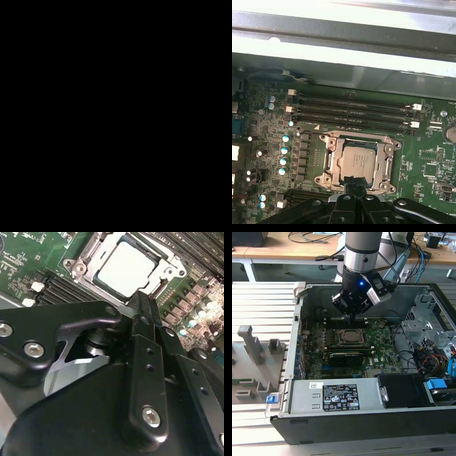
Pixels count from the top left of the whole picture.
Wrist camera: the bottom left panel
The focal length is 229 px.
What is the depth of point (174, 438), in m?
0.067
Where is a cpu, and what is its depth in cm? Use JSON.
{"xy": [127, 268], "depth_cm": 21.4}
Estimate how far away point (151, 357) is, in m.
0.089
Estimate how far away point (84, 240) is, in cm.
20.8
